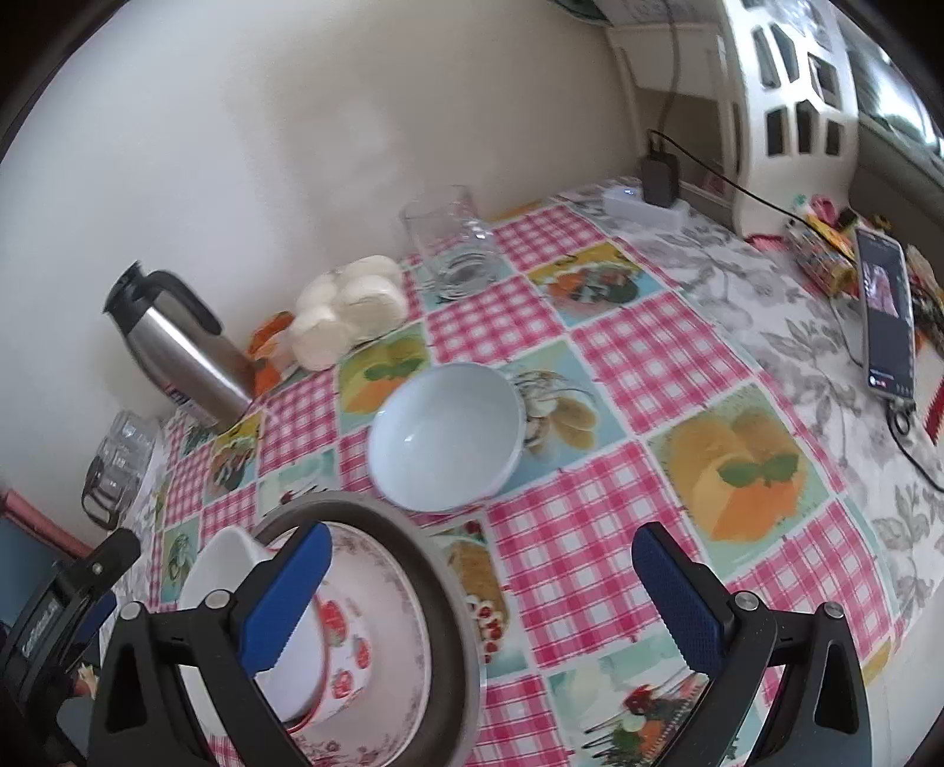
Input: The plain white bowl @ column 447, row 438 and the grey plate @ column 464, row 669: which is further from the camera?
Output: plain white bowl
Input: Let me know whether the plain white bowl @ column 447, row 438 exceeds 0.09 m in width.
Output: yes
